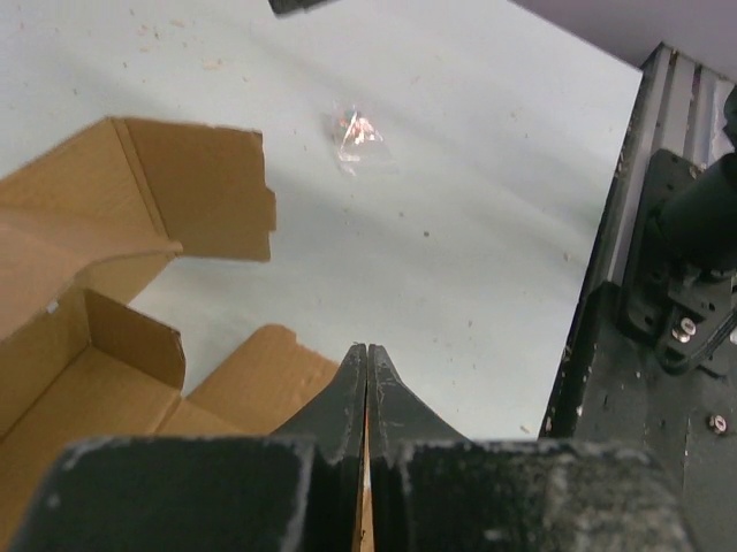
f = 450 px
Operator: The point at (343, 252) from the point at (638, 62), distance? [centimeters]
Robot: approx. 48.4 cm
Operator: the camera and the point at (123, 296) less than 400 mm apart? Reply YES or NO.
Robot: YES
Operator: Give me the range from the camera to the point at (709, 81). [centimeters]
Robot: approx. 47.4 cm
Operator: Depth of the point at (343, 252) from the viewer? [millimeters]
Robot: approx. 253 mm
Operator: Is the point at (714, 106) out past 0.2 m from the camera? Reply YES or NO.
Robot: YES
